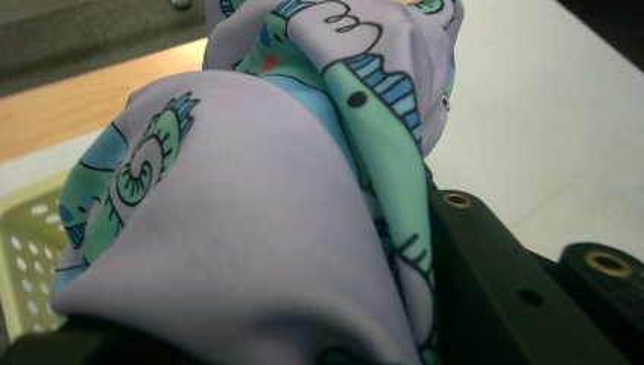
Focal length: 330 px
Work out how far the surface at (x=618, y=70) is from the camera's viewpoint. Tell me briefly.

Estimated at 0.485 meters.

Which one is farther, camera-wise: the surface at (x=441, y=163) or the surface at (x=515, y=82)? Answer in a sentence.

It would be the surface at (x=515, y=82).

Estimate how far the surface at (x=470, y=266) lies from the surface at (x=266, y=93) in the physical scene. Tell me briefly.

Straight line: 0.052 meters.

Check whether the distance from the camera to the surface at (x=470, y=266) exceeds 0.1 meters. Answer yes or no.

no

hey which is further back, the surface at (x=266, y=93) or the surface at (x=609, y=116)
Answer in a sentence.

The farther one is the surface at (x=609, y=116).

please estimate depth for the surface at (x=322, y=201)
Answer in a sentence.

Its depth is about 0.061 meters.

